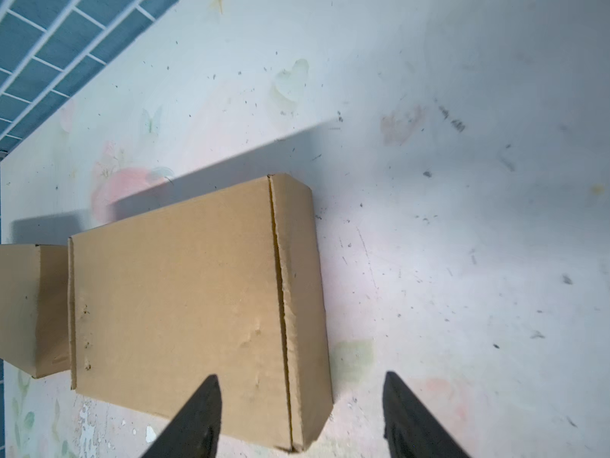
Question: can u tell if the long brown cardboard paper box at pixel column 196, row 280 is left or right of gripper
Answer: The answer is left.

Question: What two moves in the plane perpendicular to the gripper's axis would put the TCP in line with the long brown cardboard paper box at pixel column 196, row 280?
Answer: You'd move 75 mm to the left and 28 mm down.

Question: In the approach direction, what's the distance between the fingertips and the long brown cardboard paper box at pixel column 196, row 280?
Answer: 102 mm along the approach axis.

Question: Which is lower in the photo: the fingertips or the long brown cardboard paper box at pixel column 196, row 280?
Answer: The fingertips are lower in the photo.

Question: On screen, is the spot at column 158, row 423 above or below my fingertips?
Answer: In the photo, the spot at column 158, row 423 is below the fingertips.

